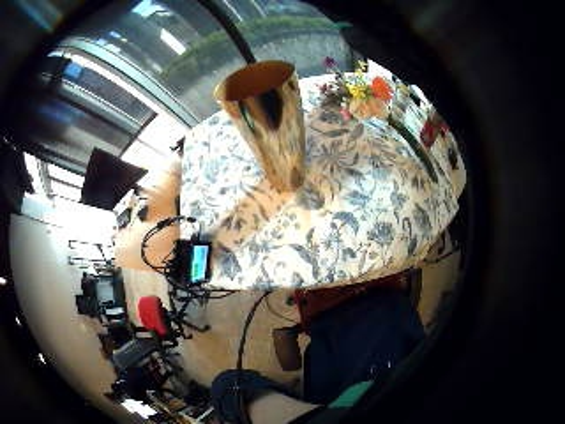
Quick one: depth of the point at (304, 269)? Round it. 35 centimetres
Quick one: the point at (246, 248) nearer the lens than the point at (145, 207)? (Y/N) Y
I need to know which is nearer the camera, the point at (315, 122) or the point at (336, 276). the point at (336, 276)
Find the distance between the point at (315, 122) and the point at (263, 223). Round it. 42 centimetres
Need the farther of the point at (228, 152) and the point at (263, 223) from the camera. the point at (228, 152)
